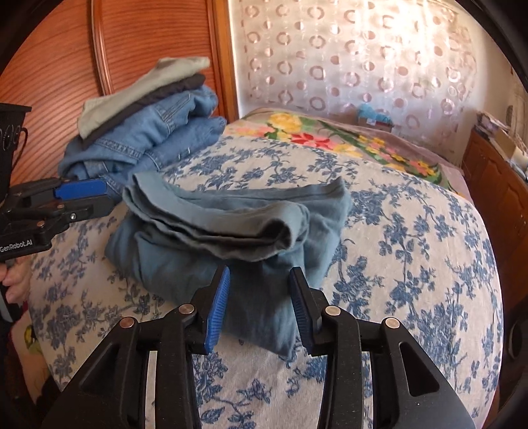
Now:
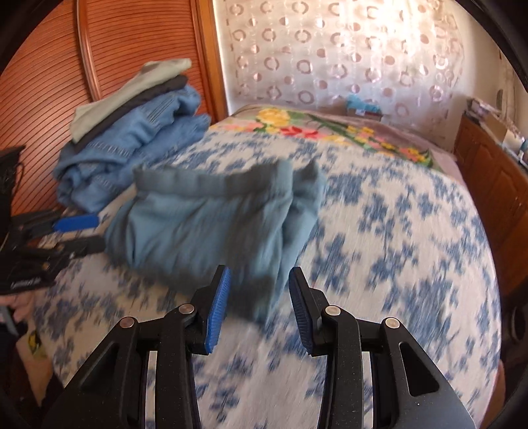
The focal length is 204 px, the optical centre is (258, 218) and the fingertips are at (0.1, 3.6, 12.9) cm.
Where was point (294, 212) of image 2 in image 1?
[319, 232]
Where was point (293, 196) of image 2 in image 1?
[315, 213]
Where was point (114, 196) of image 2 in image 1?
[121, 198]
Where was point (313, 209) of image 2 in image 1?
[337, 228]
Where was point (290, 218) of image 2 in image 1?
[316, 239]
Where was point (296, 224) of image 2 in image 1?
[322, 246]
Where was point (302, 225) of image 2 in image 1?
[327, 247]
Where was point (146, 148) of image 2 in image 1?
[158, 148]
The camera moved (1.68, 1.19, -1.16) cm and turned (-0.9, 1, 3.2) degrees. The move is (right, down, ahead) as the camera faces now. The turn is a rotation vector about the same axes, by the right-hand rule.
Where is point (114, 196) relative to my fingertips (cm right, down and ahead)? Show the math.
Match in image 1: (121, 198)
Lens distortion: too large to triangulate
Depth: about 25.1 cm
Right of the camera: about -21.9 cm
Down from the camera: about -3.4 cm
From the fingertips = (right, down, depth) - fingertips = (-21.9, -3.4, 25.1) - (0.1, 3.6, 12.9) = (-22.0, -7.0, 12.2) cm
Would closing now pinch that exact spot? no
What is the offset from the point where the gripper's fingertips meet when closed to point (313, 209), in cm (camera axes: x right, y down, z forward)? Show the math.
Match in image 1: (337, 228)
Lens distortion: too large to triangulate
Depth: about 17.9 cm
Right of the camera: about 5.0 cm
Down from the camera: about -0.9 cm
From the fingertips = (right, down, depth) - fingertips = (5.0, -0.9, 17.9) - (0.1, 3.6, 12.9) = (4.9, -4.5, 5.0) cm
Would closing now pinch that exact spot? no
